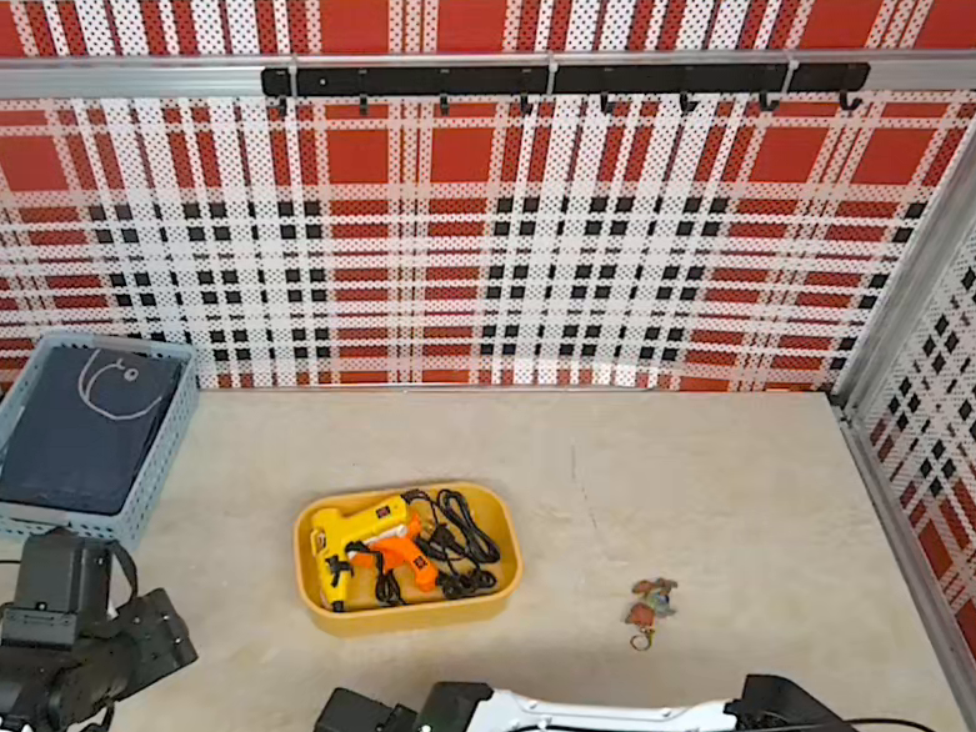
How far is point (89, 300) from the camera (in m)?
1.173
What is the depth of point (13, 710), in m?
0.530
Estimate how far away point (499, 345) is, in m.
1.260
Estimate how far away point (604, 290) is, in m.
1.175
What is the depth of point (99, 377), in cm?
114.7
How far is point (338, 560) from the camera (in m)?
0.991
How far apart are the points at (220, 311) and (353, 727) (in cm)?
67.8
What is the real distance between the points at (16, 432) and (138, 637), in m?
0.500
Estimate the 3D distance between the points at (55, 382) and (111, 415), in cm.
10.7
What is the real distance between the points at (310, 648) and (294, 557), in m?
0.101
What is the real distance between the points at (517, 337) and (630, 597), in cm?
40.0
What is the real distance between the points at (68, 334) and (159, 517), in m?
0.298
